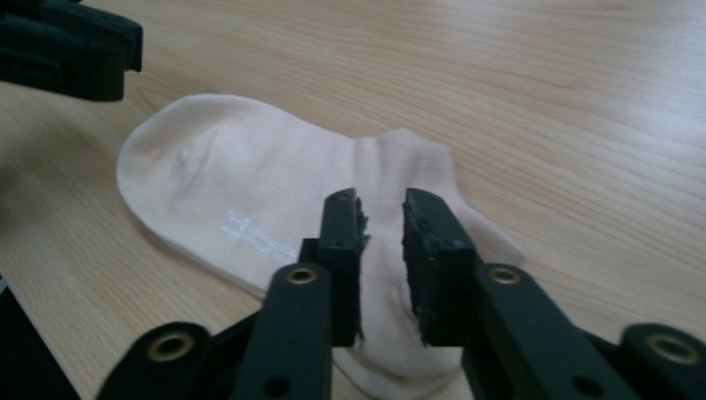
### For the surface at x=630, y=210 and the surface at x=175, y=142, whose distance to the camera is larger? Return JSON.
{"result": "surface at x=175, y=142"}

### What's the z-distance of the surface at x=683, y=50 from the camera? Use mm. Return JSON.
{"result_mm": 204}

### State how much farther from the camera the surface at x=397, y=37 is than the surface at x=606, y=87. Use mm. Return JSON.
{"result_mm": 59}

